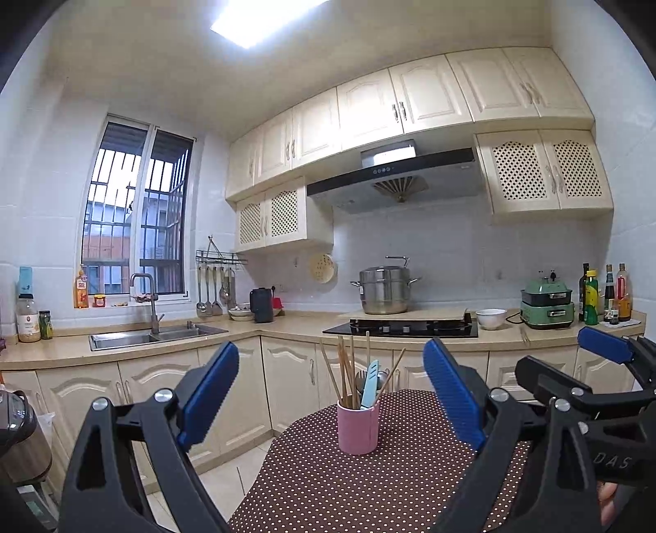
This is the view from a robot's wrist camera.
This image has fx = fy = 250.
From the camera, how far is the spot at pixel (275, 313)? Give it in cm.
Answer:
196.1 centimeters
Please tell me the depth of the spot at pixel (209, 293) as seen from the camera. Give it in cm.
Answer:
174.0 centimeters
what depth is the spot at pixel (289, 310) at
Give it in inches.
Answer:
80.6 inches
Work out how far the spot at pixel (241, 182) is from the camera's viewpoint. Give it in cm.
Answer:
178.7 centimeters
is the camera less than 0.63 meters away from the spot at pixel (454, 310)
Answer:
No
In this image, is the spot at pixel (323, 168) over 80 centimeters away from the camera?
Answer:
Yes
